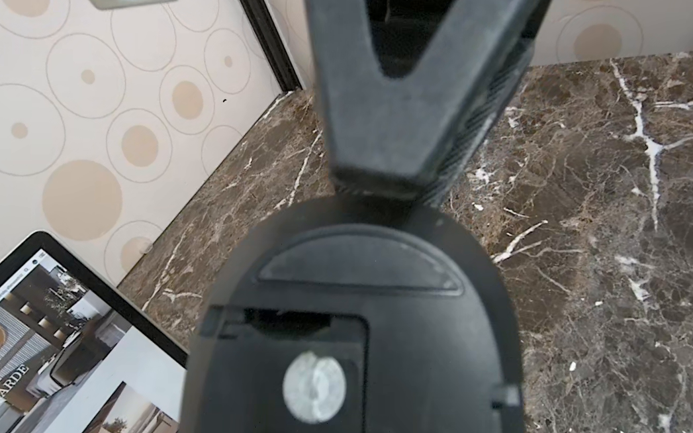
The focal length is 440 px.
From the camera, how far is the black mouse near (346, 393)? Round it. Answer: 7cm
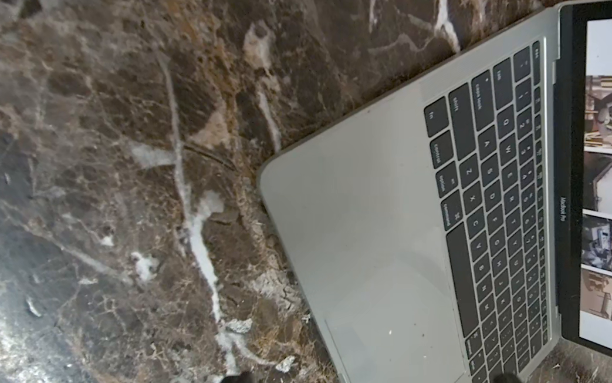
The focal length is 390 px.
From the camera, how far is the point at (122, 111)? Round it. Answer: 15cm
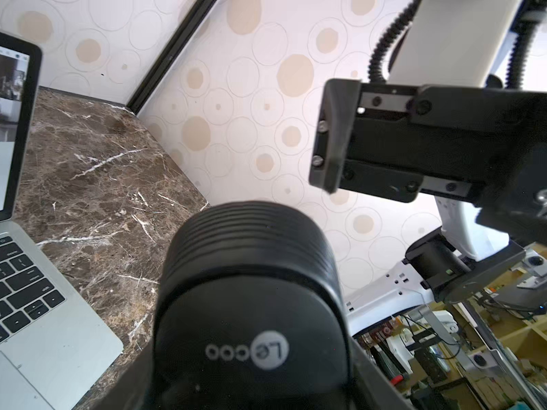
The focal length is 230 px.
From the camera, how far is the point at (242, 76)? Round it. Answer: 69cm
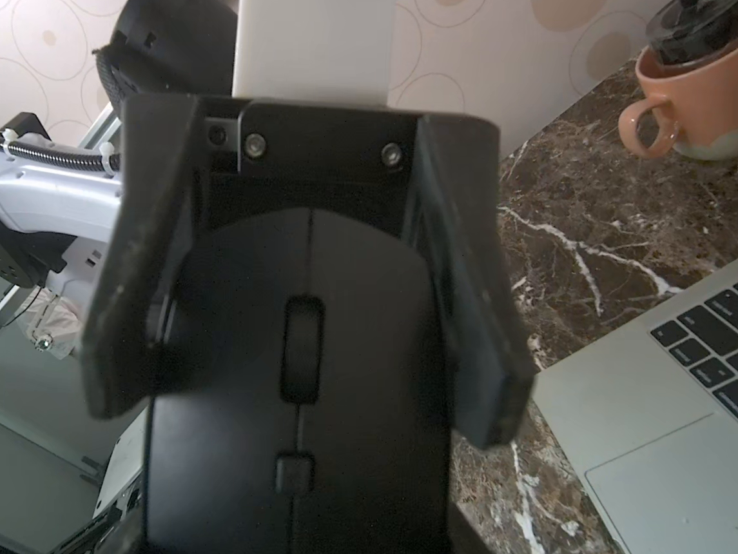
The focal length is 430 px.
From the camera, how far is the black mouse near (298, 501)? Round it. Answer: 7cm
